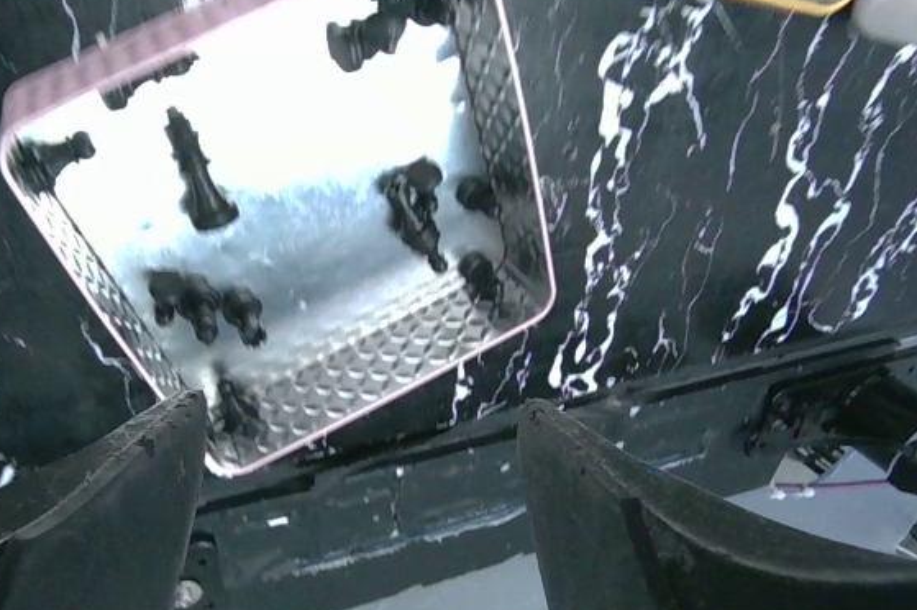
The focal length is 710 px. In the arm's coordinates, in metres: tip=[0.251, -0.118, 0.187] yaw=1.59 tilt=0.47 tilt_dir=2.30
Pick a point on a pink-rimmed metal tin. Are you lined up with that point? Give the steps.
Pink-rimmed metal tin: at (502, 118)
Spot straight below the gripper: (210, 154)
Gap right in the image ≈ 0.115 m
Gap up in the image ≈ 0.009 m
Image right, in the arm's axes = (cos(yaw), sin(yaw)) = (cos(1.59), sin(1.59)) = (-0.019, 1.000)
Image up, in the arm's axes = (-sin(yaw), cos(yaw)) = (-1.000, -0.019)
Move = gap right * image right + gap up * image up = 0.115 * (-0.019, 1.000) + 0.009 * (-1.000, -0.019) = (-0.011, 0.115) m
Goal = tip + move = (0.251, -0.118) + (-0.011, 0.115) = (0.240, -0.003) m
Distance to move = sqrt((-0.011)^2 + 0.115^2) = 0.116 m
Lined up (within 0.02 m)? 0.116 >= 0.02, so no
